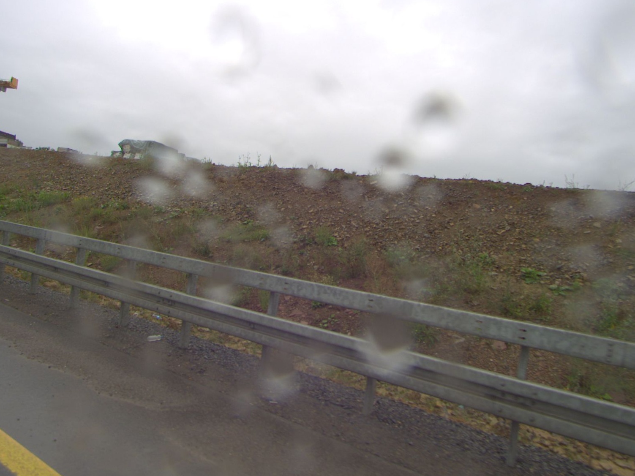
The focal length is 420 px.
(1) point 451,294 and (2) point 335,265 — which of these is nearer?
(1) point 451,294

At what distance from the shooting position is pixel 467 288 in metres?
9.15

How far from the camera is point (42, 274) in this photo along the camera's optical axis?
6376mm

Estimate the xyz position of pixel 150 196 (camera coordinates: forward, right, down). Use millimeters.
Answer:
(17262, -7007, -1694)

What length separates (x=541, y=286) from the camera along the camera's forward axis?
8.98m

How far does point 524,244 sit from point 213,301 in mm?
7740

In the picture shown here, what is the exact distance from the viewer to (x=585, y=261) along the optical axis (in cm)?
949

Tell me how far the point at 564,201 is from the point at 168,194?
1417 cm

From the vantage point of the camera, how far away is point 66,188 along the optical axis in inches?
786

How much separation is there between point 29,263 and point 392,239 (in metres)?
8.26

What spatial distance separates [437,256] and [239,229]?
20.9ft

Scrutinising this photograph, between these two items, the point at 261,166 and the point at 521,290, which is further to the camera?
the point at 261,166

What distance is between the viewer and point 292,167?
18.1 meters

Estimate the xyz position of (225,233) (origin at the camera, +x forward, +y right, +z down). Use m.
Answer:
(13.24, -2.93, -0.13)

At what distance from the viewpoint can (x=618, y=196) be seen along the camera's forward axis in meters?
11.7

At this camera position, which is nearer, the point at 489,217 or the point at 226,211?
the point at 489,217

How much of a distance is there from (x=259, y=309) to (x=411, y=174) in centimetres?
801

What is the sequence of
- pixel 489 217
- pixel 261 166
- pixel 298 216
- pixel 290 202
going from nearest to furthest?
pixel 489 217 < pixel 298 216 < pixel 290 202 < pixel 261 166

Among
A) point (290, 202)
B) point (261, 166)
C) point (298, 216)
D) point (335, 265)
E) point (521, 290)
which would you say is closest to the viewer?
point (521, 290)

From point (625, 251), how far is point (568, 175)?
3.32m

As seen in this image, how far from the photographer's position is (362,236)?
34.4 ft

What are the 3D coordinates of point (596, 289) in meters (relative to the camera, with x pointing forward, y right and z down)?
(8.63, 5.64, 1.02)

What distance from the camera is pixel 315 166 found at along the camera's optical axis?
16.3m
